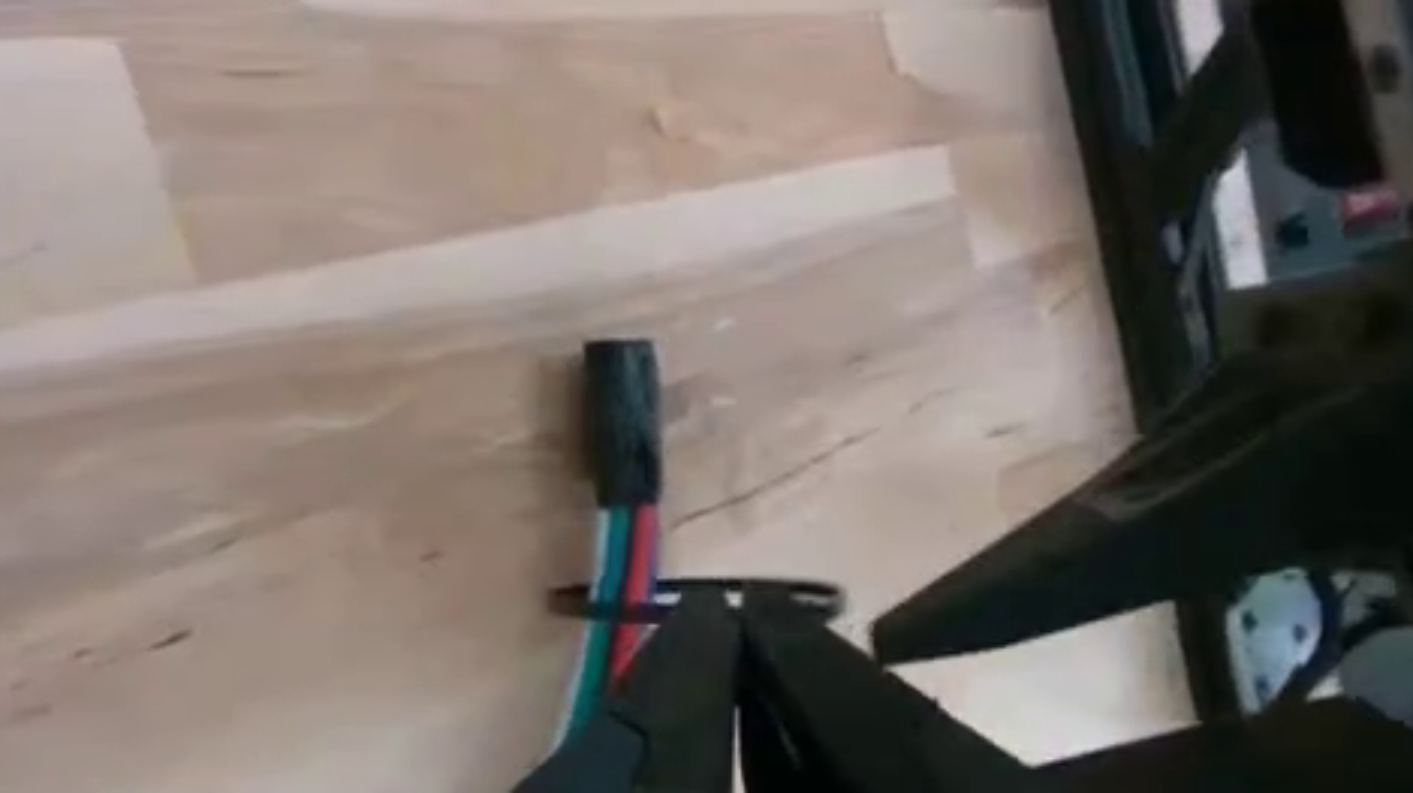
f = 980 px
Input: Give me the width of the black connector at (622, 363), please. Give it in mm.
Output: 18 millimetres
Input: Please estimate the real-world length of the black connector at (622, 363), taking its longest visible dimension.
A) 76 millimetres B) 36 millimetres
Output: B
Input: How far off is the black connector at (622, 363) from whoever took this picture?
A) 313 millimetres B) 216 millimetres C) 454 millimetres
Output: B
